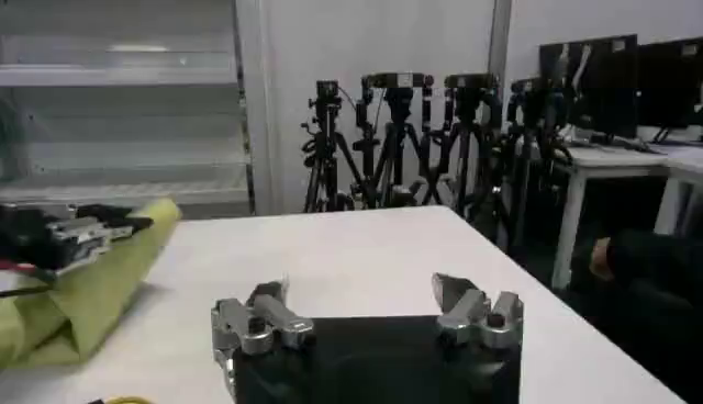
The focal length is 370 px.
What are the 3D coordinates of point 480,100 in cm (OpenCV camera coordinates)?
(46.2, -40.2, 134.4)

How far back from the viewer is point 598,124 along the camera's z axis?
4.941 ft

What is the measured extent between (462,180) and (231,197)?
0.828 metres

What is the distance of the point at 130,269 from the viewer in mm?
431

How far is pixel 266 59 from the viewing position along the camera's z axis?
158.2 centimetres

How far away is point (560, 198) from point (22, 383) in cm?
153.6

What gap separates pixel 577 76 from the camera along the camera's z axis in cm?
150.8

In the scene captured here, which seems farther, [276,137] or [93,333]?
[276,137]

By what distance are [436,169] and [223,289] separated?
3.829 feet

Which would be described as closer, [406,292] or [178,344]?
[178,344]

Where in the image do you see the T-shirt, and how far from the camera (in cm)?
(95, 291), 38.4 cm

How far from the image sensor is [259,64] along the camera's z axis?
1478 mm

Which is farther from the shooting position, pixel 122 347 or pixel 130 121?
pixel 130 121

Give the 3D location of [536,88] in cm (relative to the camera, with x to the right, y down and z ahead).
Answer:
(67.4, -44.9, 134.7)

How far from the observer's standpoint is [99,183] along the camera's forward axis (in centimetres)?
125.7

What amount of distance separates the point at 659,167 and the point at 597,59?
18.42 inches

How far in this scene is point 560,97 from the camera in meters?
1.253

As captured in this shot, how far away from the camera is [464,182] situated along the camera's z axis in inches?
54.22
